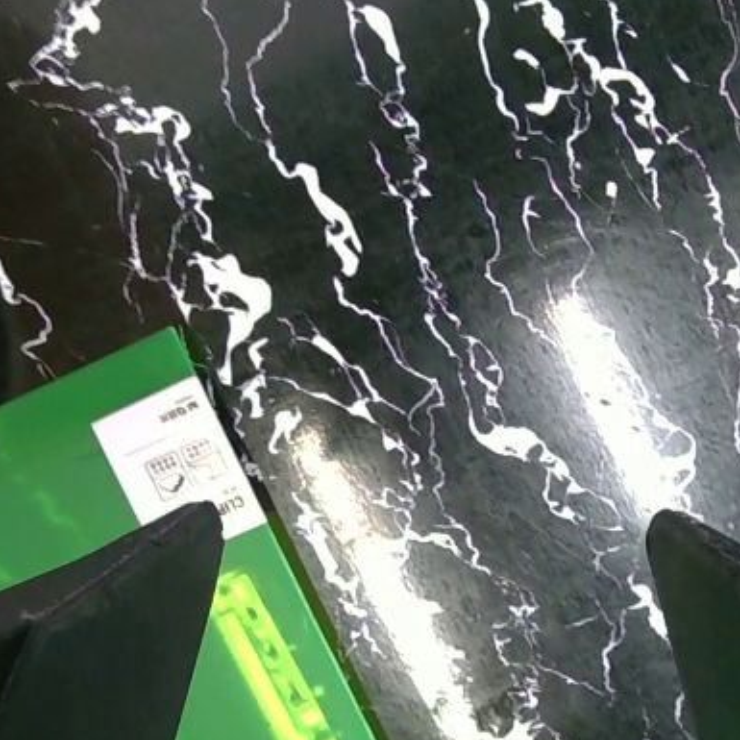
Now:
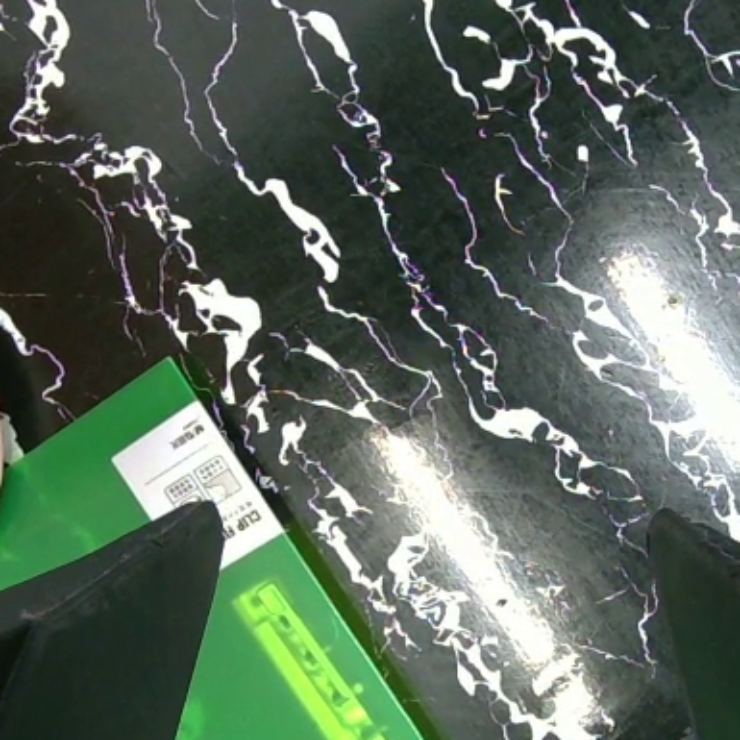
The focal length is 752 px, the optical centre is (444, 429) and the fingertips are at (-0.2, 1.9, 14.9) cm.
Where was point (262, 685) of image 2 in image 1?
[217, 678]
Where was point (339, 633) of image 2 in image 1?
[308, 632]
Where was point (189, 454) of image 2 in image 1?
[177, 430]
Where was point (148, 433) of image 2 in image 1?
[136, 403]
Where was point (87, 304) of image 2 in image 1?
[87, 260]
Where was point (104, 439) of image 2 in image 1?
[86, 403]
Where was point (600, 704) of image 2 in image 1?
[556, 728]
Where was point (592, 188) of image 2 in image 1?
[615, 224]
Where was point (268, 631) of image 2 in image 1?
[232, 622]
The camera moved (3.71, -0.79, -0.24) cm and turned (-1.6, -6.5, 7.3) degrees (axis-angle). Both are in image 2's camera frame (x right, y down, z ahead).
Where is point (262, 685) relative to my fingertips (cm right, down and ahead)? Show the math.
In image 1: (217, 678)
Lens distortion: small
Without the rotation = (217, 678) rotated by (1.6, 6.5, -7.3) degrees = (339, 670)
Parallax in x = 339 − 262 = 77 px
Pixels from centre = 339 − 444 = -105 px
Depth = (focal length × move right − pixels from centre × move ahead) / parallax = (752 × 3.71 − (-105) × (-0.24)) / 77 = (2789.92 − 25.2) / 77 = 2764.72 / 77 = 35.9 cm
Right of the camera = (x − centre x) × depth / focal length = (262 − 444) × 35.9 / 752 = -8.7 cm
Down from the camera = (y − centre y) × depth / focal length = (685 − 429) × 35.9 / 752 = 12.2 cm
From the fingertips = (right, down, depth) − fingertips = (-8.7, 12.2, 35.9) − (-0.2, 1.9, 14.9) = (-8.5, 10.3, 21.0) cm
Would the fingertips close on that exact spot? no
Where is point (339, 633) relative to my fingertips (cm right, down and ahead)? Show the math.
In image 1: (308, 632)
Lens distortion: small
Without the rotation = (308, 632) rotated by (1.6, 6.5, -7.3) degrees = (420, 617)
Parallax in x = 420 − 339 = 81 px
Pixels from centre = 420 − 444 = -24 px
Depth = (focal length × move right − pixels from centre × move ahead) / parallax = (752 × 3.71 − (-24) × (-0.24)) / 81 = (2789.92 − 5.76) / 81 = 2784.16 / 81 = 34.4 cm
Right of the camera = (x − centre x) × depth / focal length = (339 − 444) × 34.4 / 752 = -4.8 cm
Down from the camera = (y − centre y) × depth / focal length = (633 − 429) × 34.4 / 752 = 9.3 cm
From the fingertips = (right, down, depth) − fingertips = (-4.8, 9.3, 34.4) − (-0.2, 1.9, 14.9) = (-4.6, 7.4, 19.5) cm
Would the fingertips close on that exact spot? no
